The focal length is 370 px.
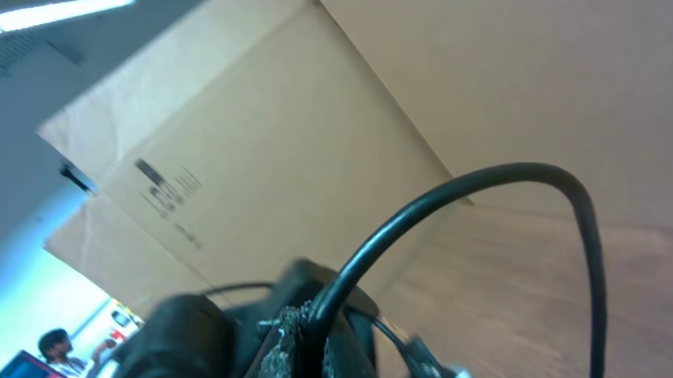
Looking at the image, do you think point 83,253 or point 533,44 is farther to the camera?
point 83,253

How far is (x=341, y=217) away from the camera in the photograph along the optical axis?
3.156 feet

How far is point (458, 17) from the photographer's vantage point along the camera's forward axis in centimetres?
58.9

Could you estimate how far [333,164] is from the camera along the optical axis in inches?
37.45

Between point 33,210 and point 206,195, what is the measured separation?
291.3 cm

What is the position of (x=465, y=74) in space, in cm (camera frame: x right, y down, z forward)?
(22.7, -20.2, 66.5)

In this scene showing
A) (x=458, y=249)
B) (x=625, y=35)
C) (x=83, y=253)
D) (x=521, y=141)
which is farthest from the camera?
(x=458, y=249)

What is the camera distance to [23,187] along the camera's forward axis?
280.7cm

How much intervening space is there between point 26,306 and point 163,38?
3.156 metres

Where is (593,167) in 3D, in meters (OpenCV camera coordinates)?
(0.407, -0.035, 0.603)

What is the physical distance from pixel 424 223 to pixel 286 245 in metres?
0.415

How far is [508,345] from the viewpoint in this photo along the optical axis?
2.064 feet

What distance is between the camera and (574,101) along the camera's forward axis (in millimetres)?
542

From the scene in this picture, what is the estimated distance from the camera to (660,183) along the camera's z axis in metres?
0.537

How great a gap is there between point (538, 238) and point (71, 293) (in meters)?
3.441

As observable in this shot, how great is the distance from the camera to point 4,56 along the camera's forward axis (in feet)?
8.996

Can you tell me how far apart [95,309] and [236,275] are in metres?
2.844

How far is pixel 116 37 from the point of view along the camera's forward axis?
288.7 cm

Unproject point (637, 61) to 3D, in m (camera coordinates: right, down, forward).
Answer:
(0.349, -0.148, 0.442)

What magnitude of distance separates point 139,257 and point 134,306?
0.352ft

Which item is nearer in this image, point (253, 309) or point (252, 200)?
point (253, 309)

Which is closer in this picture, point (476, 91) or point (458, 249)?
point (476, 91)

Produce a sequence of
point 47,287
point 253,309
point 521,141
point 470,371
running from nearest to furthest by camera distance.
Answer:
point 253,309 → point 470,371 → point 521,141 → point 47,287
